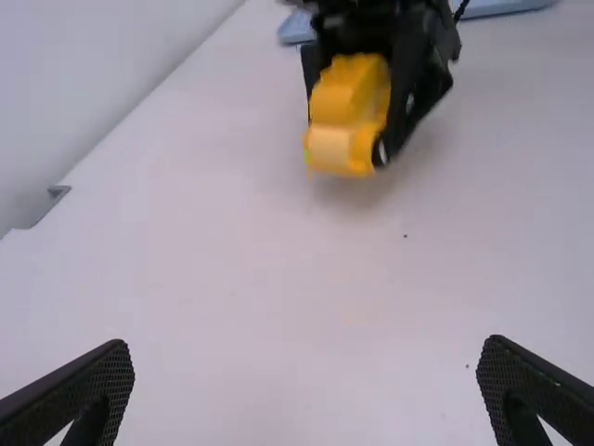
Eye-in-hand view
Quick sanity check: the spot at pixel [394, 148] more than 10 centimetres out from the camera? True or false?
true
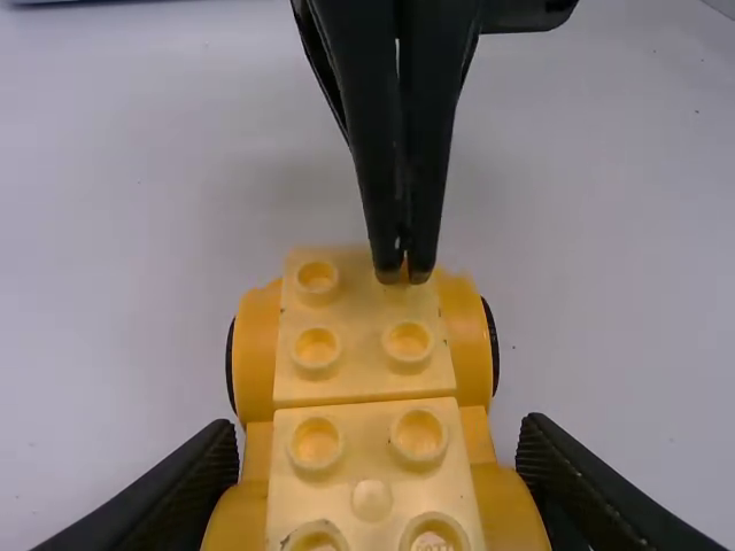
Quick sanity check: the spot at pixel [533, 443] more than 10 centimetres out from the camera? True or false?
false
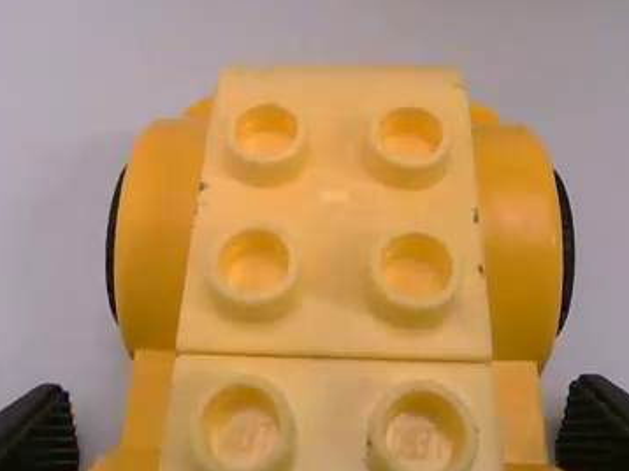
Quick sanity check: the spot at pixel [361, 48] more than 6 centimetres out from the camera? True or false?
true
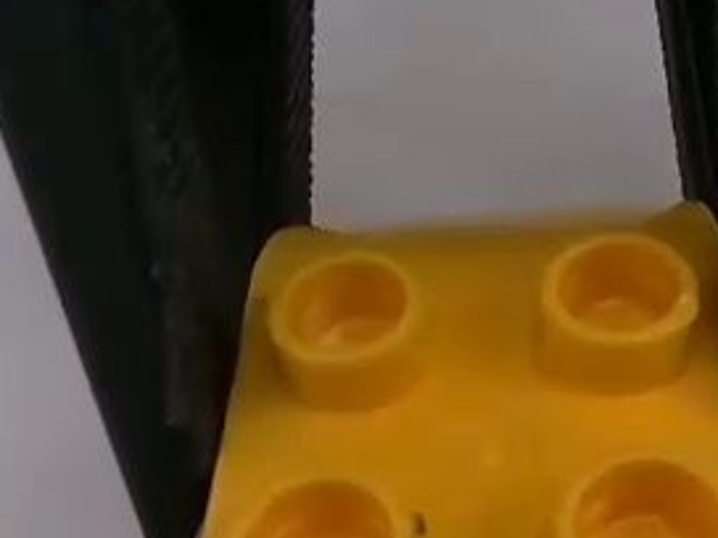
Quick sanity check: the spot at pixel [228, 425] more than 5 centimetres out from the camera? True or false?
true
